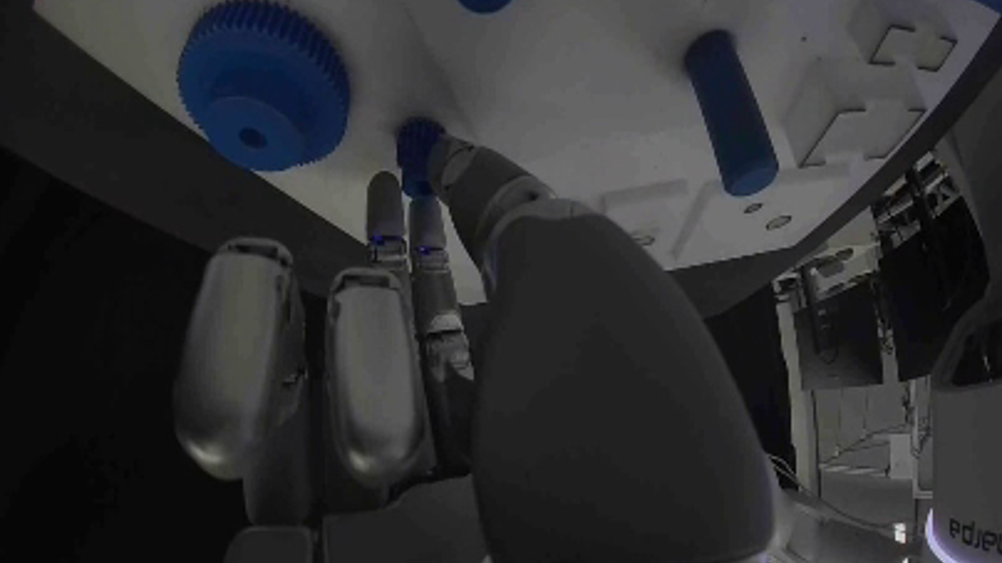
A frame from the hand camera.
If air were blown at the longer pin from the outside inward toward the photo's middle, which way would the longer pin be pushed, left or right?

left

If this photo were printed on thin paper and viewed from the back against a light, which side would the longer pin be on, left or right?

left

